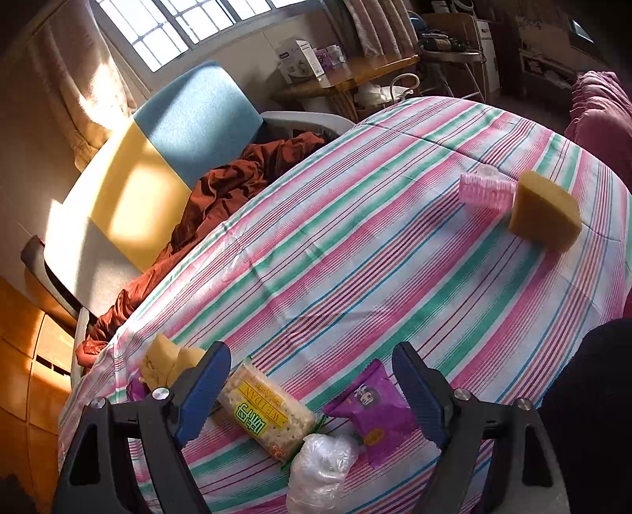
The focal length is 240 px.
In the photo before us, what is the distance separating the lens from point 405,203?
0.854 ft

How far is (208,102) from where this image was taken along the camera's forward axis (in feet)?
2.13

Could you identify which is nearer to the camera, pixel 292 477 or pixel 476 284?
pixel 292 477

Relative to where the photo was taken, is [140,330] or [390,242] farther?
[140,330]

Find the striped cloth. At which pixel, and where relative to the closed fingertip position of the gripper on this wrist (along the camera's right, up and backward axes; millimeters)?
(356, 257), offset (46, 56, -120)

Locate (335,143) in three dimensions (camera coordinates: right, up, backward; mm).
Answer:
(45, 244, -400)

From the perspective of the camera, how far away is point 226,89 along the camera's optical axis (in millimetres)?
652

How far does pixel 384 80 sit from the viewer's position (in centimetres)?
69.8

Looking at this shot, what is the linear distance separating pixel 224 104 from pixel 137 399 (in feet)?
2.96

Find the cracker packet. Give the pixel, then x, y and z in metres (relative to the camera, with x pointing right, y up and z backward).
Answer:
(267,415), at (-0.036, -0.114, -0.173)

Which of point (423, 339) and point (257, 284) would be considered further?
point (257, 284)

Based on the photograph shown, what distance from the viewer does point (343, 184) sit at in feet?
1.06

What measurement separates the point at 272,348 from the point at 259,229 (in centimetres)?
18.4

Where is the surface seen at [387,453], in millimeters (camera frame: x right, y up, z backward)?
(49, -114, -120)

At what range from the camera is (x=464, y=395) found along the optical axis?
65 mm

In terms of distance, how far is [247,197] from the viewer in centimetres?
53.3

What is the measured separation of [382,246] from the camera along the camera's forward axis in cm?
24.2

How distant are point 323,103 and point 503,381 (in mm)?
1006

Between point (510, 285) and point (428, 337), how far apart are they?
0.09 meters
